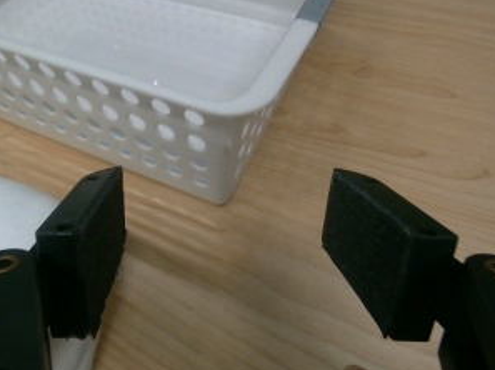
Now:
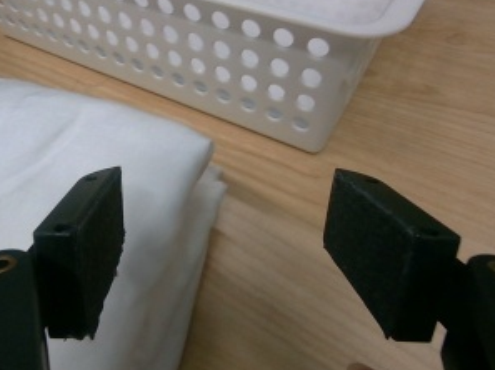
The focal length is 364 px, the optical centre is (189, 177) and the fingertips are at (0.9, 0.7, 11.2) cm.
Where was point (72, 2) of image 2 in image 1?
out of view
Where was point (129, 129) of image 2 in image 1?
out of view
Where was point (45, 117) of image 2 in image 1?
out of view
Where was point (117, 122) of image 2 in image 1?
out of view
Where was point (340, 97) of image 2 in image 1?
[228, 158]
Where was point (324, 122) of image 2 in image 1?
[219, 180]
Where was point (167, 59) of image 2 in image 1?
[64, 116]
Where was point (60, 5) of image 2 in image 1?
out of view
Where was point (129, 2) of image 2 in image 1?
[13, 64]
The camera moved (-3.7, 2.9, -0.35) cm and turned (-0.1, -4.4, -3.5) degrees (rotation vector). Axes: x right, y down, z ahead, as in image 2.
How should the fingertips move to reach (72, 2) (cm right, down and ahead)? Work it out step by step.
In image 1: out of view, so can't triangulate
Estimated depth: about 20.5 cm
Right of the camera = (x - centre x) * depth / focal length = (72 - 189) * 20.5 / 364 = -6.6 cm
Down from the camera = (y - centre y) * depth / focal length = (2 - 177) * 20.5 / 364 = -9.9 cm
From the fingertips = (right, down, depth) - fingertips = (-6.6, -9.9, 20.5) - (0.9, 0.7, 11.2) = (-7.5, -10.6, 9.3) cm
If I closed now, would that point be between the fingertips? no
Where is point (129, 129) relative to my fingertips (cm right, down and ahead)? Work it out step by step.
In image 1: out of view, so can't triangulate
Estimated depth: about 14.5 cm
Right of the camera = (x - centre x) * depth / focal length = (129 - 189) * 14.5 / 364 = -2.4 cm
Down from the camera = (y - centre y) * depth / focal length = (129 - 177) * 14.5 / 364 = -1.9 cm
From the fingertips = (right, down, depth) - fingertips = (-2.4, -1.9, 14.5) - (0.9, 0.7, 11.2) = (-3.3, -2.6, 3.3) cm
If I closed now, would that point be between the fingertips? no
